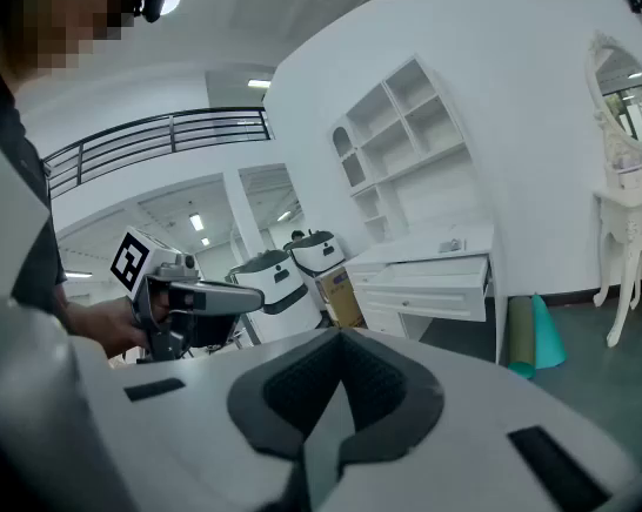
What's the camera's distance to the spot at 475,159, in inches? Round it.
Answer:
Looks like 27 inches.
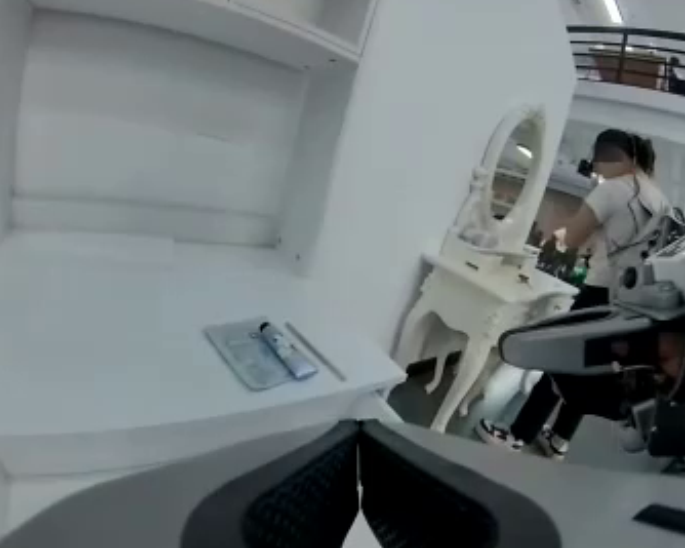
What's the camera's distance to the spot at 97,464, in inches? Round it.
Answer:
Looks like 12 inches.
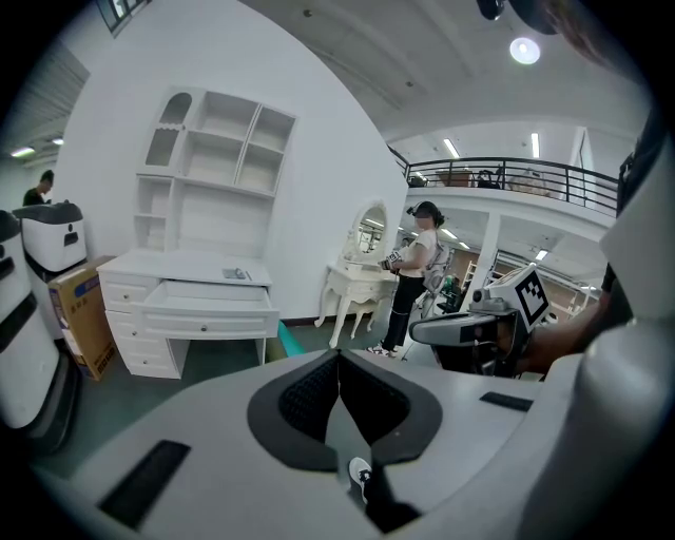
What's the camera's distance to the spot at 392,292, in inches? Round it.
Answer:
Looks like 70 inches.
